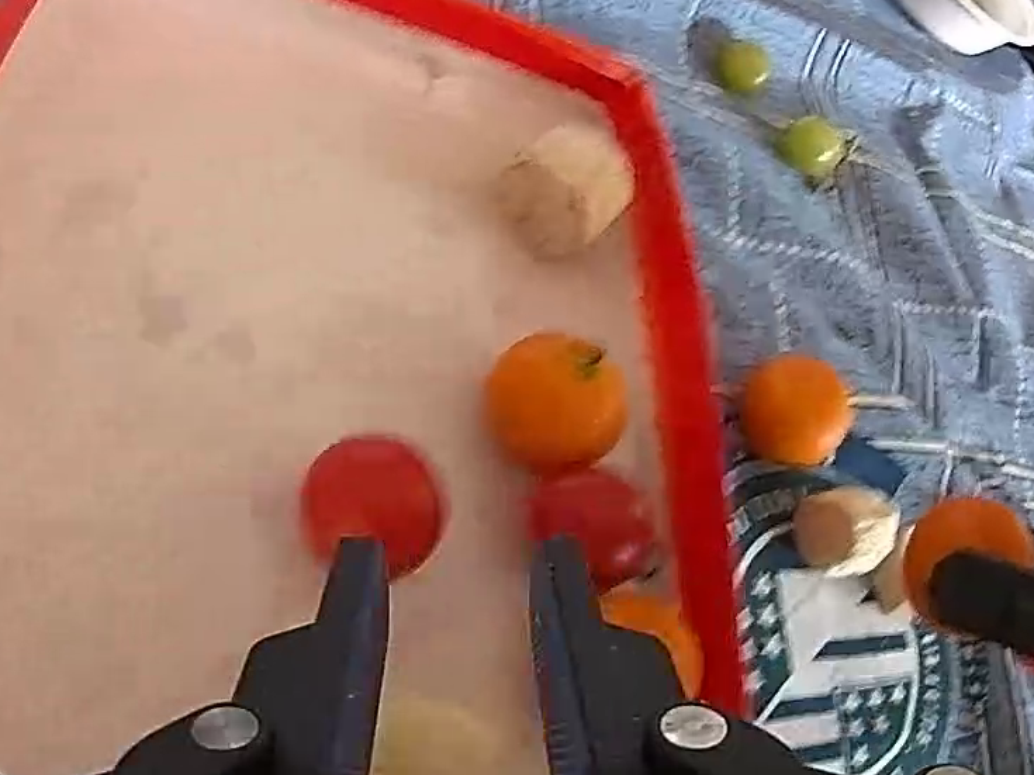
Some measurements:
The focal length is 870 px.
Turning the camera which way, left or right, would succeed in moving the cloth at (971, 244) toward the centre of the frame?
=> Right
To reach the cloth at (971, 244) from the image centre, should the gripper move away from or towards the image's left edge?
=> Away from
